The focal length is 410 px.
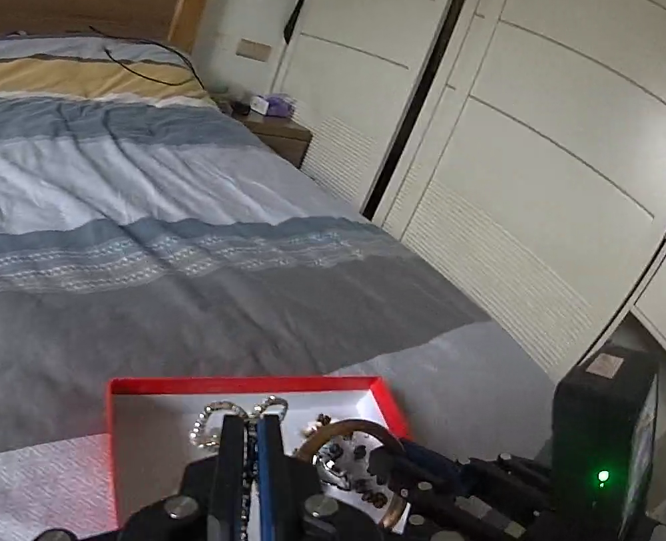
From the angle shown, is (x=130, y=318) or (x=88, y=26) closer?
(x=130, y=318)

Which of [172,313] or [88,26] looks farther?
[88,26]

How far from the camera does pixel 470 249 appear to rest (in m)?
1.250

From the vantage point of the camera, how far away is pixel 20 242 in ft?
1.055

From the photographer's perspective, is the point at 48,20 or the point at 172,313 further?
the point at 48,20

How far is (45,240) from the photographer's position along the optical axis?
1.115 feet

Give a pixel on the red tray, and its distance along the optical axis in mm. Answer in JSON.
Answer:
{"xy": [244, 384], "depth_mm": 256}

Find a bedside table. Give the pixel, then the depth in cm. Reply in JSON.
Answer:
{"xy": [278, 134], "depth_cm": 159.0}

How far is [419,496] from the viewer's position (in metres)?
0.165

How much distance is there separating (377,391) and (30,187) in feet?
1.551

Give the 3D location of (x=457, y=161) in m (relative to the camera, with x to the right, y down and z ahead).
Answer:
(0.412, -0.357, 1.262)

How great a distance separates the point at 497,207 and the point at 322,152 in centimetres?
79.2

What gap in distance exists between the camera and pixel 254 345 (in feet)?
1.084

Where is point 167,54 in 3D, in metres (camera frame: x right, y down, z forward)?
(-0.509, -0.747, 1.157)

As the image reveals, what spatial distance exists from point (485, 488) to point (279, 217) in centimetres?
47.3

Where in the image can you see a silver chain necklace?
[206, 418]

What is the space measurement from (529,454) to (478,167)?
1.016 m

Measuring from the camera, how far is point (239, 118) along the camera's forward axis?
1477mm

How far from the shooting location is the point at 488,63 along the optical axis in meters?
1.129

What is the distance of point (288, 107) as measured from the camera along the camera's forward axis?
1.726 metres
